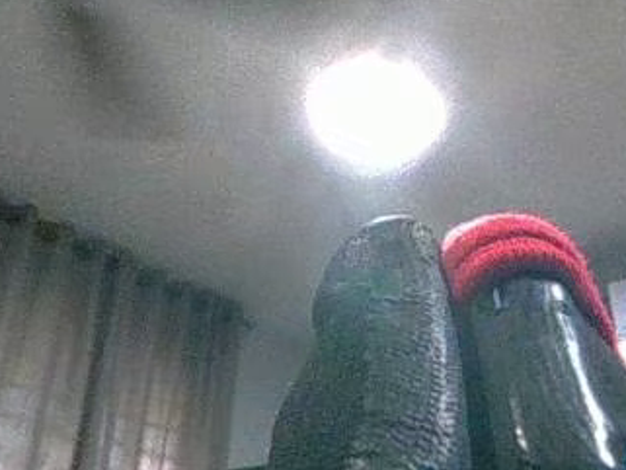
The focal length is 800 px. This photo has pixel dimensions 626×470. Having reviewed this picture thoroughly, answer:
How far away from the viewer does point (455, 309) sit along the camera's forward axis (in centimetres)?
8.0

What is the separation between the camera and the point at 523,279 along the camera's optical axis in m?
0.08

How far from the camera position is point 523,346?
0.07m

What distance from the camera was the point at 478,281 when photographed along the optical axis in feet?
0.26

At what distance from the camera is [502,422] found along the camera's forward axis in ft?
0.21

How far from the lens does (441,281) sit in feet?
0.26

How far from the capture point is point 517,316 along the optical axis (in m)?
0.07

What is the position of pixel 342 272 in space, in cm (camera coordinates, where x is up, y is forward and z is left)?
(-0.4, 8.0, -0.3)

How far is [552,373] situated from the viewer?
2.59 inches

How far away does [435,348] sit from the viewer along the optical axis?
67 mm
